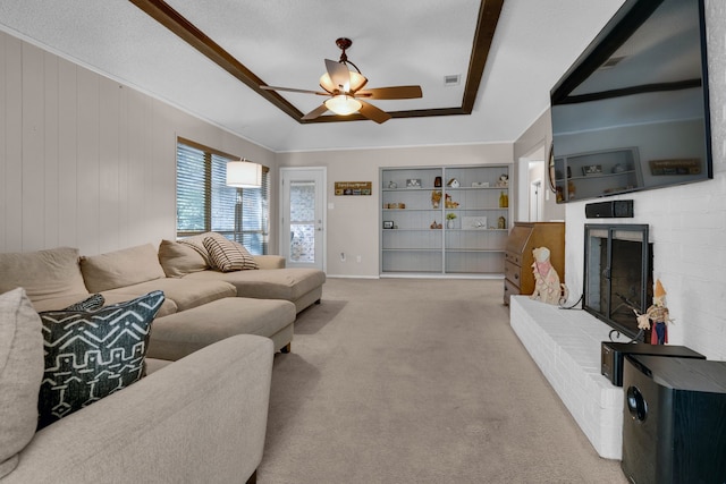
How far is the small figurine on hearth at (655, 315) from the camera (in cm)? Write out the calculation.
Edge pixels: (655, 279), (667, 341)
Real span ≈ 30.8 cm
Span in the image = √((667 - 655)² + (341 - 279)²) = 63 px
Focal length ≈ 370 px
Depth = focal length × real span / span in the image = 370 × 30.8 / 63 = 180.9 cm
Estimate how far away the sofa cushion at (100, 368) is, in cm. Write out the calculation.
Edge pixels: (162, 291), (37, 429)
Real span ≈ 43.7 cm
Span in the image = √((162 - 37)² + (429 - 291)²) = 186 px
Depth = focal length × real span / span in the image = 370 × 43.7 / 186 = 86.9 cm
